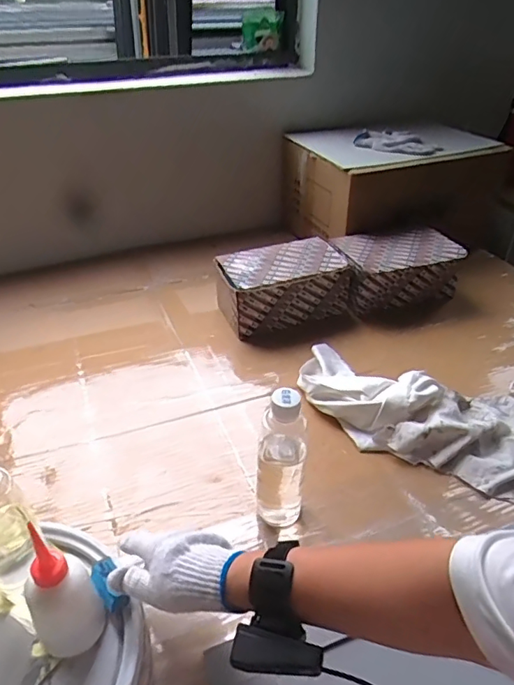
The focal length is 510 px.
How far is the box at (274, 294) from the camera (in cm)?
100.7
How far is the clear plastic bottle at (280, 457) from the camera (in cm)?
59.3
